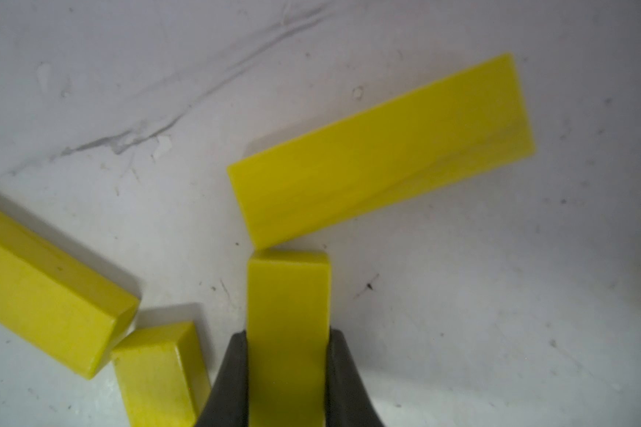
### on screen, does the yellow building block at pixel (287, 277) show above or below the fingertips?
above

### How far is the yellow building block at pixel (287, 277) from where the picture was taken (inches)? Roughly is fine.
3

